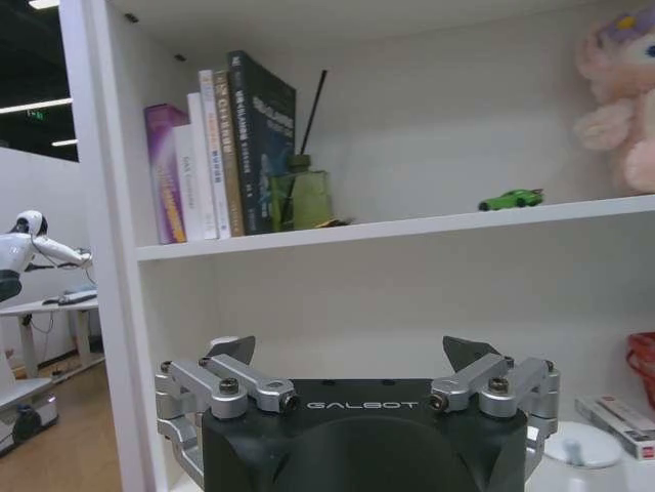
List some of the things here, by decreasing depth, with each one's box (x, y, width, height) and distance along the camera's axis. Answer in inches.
- white desk: [0, 298, 104, 84], 143.8 in
- white humanoid robot: [0, 210, 91, 246], 93.6 in
- green glass bottle: [270, 155, 63, 77], 24.3 in
- dark hardcover book: [228, 51, 68, 184], 24.1 in
- purple book: [144, 105, 45, 139], 22.9 in
- white book: [173, 125, 31, 117], 22.9 in
- pink plush toy: [575, 6, 80, 188], 22.6 in
- white book: [187, 93, 32, 146], 22.6 in
- white book: [199, 70, 32, 169], 22.6 in
- brown book: [214, 71, 30, 166], 22.1 in
- white box: [575, 396, 80, 64], 21.6 in
- green toy car: [478, 190, 65, 21], 20.2 in
- white round container: [526, 422, 101, 70], 15.4 in

